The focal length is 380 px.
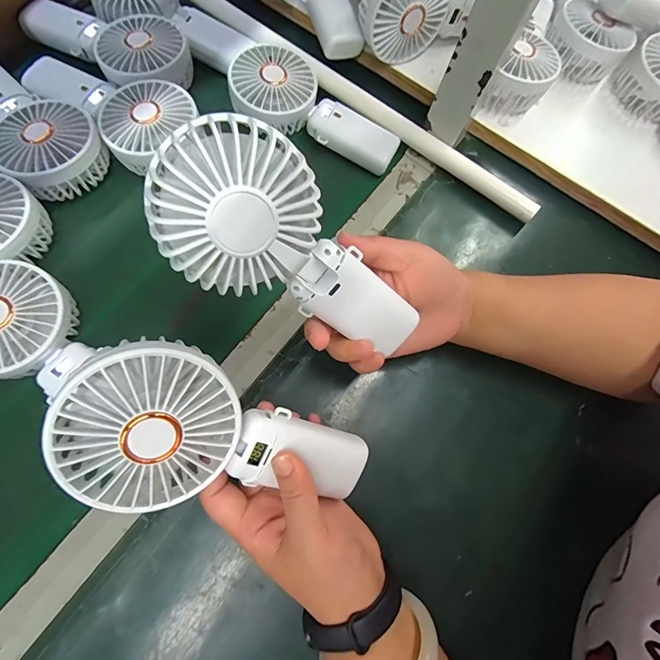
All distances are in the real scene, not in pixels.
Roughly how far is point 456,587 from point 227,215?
12.13 inches

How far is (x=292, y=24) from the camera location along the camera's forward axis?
0.44 metres

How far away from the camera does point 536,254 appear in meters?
0.39

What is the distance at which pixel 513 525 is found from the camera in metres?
0.31

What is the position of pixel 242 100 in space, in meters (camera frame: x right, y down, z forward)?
(-0.085, -0.222, 0.367)

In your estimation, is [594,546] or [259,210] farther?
[594,546]

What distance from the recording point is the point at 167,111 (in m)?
0.35

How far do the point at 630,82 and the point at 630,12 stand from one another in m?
0.07

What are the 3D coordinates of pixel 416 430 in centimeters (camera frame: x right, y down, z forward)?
(7.4, 8.5, 32.2)

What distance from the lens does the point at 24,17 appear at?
0.39 metres

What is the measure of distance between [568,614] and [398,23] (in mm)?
536

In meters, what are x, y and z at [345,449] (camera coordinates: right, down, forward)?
(0.010, 0.081, 0.256)

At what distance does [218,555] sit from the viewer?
0.27 metres

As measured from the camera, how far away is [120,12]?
386mm

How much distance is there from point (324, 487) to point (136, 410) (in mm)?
128

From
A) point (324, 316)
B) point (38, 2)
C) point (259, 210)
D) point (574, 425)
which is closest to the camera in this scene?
point (259, 210)

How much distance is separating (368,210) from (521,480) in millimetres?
282

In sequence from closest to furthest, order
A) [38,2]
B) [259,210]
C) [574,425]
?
[259,210] → [574,425] → [38,2]

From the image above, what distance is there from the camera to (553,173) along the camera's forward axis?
15.59 inches

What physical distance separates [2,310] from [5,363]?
0.131 feet

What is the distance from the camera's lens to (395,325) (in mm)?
258

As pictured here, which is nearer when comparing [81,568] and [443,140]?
[81,568]

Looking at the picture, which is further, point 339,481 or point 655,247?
point 655,247
